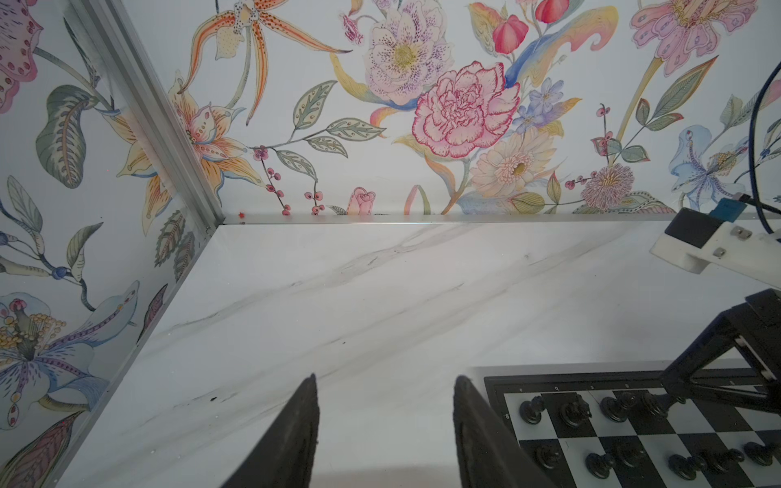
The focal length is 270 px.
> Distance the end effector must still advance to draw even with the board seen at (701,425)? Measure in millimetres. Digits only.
85
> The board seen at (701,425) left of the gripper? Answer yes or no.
No
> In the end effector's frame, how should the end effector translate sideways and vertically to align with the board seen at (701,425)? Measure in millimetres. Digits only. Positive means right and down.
286, 166
